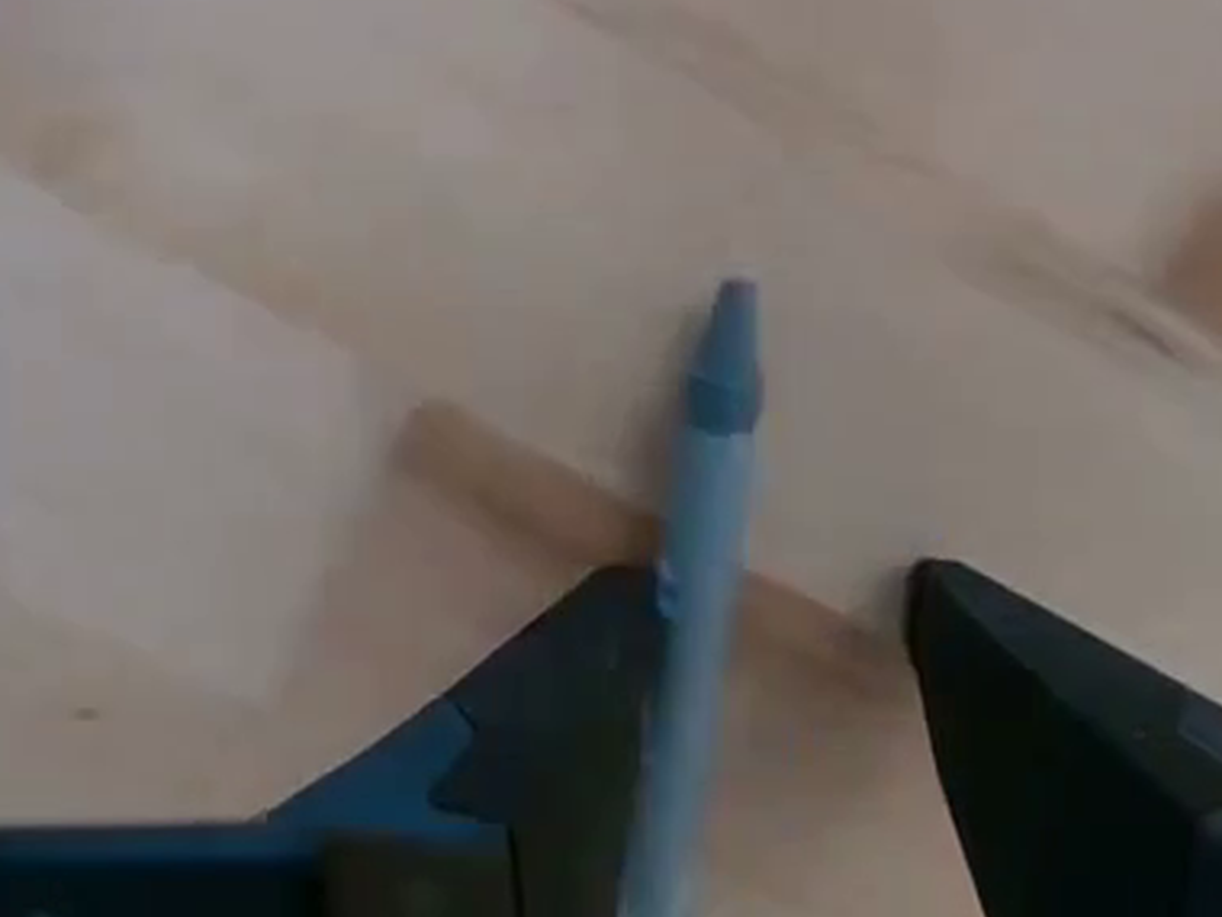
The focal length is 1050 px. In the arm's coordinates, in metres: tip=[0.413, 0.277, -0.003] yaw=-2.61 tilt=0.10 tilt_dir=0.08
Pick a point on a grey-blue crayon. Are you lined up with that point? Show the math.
Grey-blue crayon: pixel (725, 387)
Where the gripper would land: (797, 603)
Error right in the picture ≈ -0.008 m
Error up in the picture ≈ 0.024 m
Picture right, in the arm's axes = (cos(yaw), sin(yaw)) = (cos(-2.61), sin(-2.61)) = (-0.862, -0.507)
Picture up, in the arm's axes = (-sin(yaw), cos(yaw)) = (0.507, -0.862)
Move = error right × picture right + error up × picture up = -0.008 × (-0.862, -0.507) + 0.024 × (0.507, -0.862) = (0.019, -0.017) m
Goal = tip + move = (0.413, 0.277) + (0.019, -0.017) = (0.432, 0.260) m
Distance to move = √(0.019² + (-0.017)²) = 0.025 m
Lined up (within 0.02 m)? 0.025 ≥ 0.02, so no
